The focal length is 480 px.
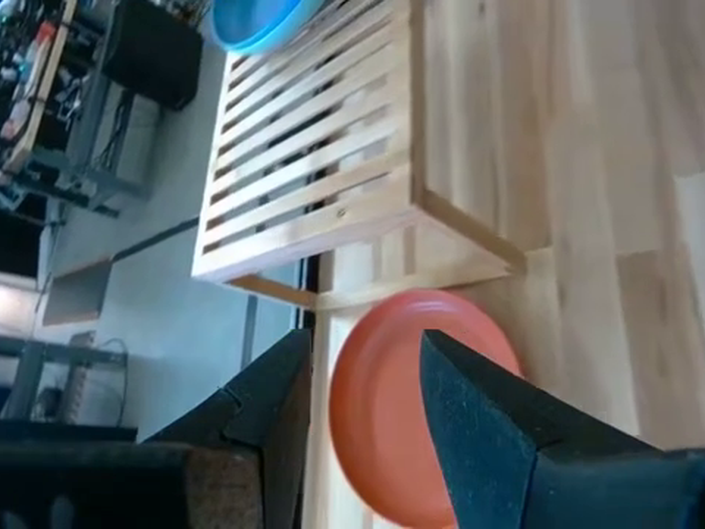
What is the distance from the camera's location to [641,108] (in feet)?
1.255

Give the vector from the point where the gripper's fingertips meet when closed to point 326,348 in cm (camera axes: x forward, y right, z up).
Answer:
(43.1, -3.4, -7.6)

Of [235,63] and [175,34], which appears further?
[175,34]

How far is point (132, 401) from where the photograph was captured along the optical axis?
8.801ft

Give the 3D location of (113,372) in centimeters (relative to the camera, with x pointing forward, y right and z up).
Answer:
(295.0, -153.1, -69.1)

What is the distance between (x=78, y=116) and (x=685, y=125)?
389.8cm

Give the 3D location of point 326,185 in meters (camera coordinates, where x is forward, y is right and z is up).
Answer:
(0.345, -0.019, 0.057)

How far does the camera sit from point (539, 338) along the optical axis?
38.4 cm

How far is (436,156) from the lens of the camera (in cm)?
51.1

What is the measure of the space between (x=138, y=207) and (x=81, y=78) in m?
1.077

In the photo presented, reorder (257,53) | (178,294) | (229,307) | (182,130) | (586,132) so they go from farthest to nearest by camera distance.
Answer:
(182,130) > (178,294) > (229,307) > (257,53) > (586,132)

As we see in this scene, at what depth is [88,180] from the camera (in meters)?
3.318

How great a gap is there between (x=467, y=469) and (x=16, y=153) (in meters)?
3.818

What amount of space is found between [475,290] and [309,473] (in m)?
0.264

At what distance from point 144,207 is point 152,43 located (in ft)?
3.899

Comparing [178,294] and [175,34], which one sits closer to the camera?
[178,294]

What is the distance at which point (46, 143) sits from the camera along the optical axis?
3.288 meters

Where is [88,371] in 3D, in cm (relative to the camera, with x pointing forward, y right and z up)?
(318.5, -183.3, -74.0)

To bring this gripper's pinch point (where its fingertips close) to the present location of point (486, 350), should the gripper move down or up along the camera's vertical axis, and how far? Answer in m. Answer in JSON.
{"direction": "down", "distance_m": 0.052}

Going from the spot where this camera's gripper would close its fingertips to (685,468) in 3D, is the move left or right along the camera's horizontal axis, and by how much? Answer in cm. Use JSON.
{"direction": "right", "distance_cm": 2.3}

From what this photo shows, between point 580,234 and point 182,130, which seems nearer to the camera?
point 580,234

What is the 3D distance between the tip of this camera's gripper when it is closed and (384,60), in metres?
0.285

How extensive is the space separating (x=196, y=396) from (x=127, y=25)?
2648 millimetres

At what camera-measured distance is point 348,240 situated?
13.54 inches

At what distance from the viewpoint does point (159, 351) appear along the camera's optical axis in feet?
8.626

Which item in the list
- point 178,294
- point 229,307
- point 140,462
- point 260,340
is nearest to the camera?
point 140,462

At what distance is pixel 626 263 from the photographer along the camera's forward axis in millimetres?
357
